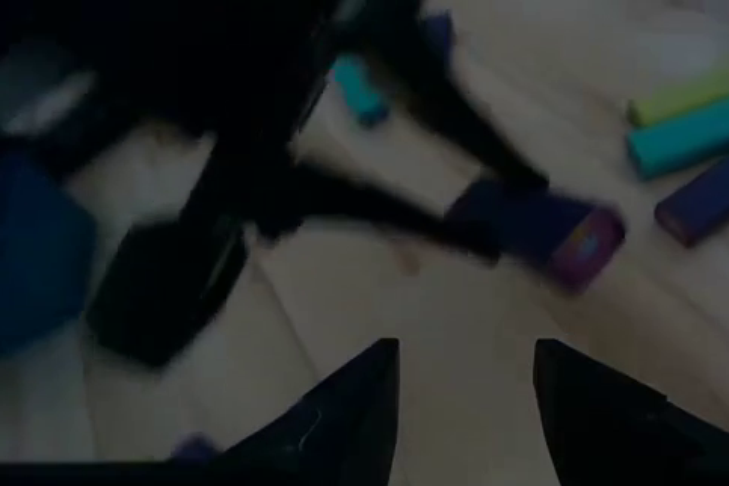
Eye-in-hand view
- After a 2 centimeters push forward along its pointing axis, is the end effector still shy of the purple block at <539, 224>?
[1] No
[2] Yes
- 2
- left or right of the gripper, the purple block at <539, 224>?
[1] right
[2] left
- 1
